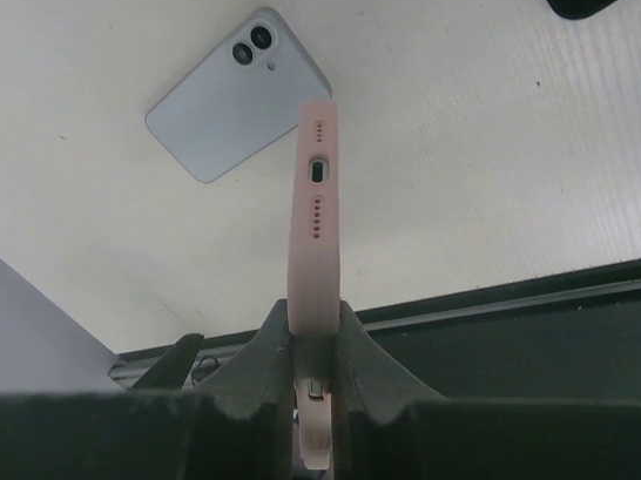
hey which is further back, the spot at (279, 7) or the spot at (465, 234)
the spot at (465, 234)
At what distance from the camera does the spot at (87, 1) appear?
around 307 mm
Roughly how far is the spot at (61, 367) from the spot at (150, 52) in the actual scene?
around 578 mm
which of the spot at (117, 177) and the spot at (456, 143) does the camera see from farther away
the spot at (117, 177)
Is the spot at (150, 52) out past 600 mm from the camera? Yes or no?
no
